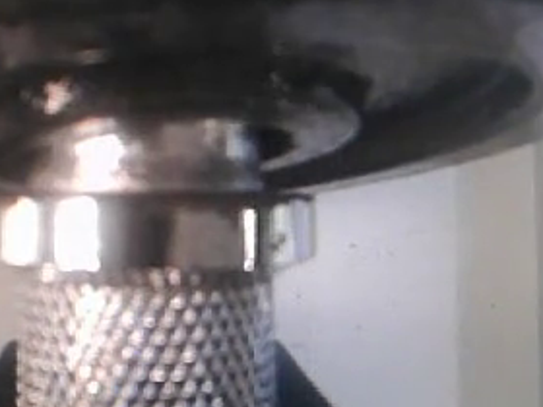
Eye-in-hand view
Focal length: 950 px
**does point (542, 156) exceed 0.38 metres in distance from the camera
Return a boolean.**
false

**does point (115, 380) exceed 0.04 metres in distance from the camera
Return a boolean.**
true

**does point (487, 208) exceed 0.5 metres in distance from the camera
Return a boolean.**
false

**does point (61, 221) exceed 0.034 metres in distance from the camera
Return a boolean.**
true

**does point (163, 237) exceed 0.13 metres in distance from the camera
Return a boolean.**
false

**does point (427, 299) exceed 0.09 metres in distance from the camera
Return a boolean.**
true

